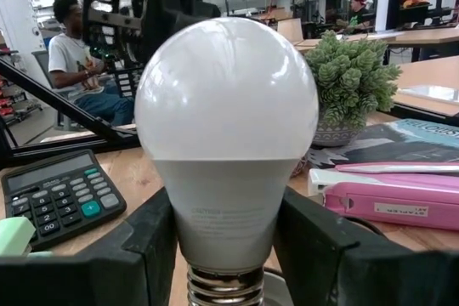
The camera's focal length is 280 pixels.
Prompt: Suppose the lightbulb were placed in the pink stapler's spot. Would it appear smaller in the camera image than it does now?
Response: yes

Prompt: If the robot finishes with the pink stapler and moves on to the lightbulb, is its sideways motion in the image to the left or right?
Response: left

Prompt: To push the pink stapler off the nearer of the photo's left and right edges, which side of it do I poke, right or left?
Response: left

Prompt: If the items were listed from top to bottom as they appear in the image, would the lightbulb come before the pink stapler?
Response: yes

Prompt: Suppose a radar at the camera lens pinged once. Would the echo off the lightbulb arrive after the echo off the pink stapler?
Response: no

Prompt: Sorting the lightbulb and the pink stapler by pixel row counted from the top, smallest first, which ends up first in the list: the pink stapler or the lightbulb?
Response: the lightbulb

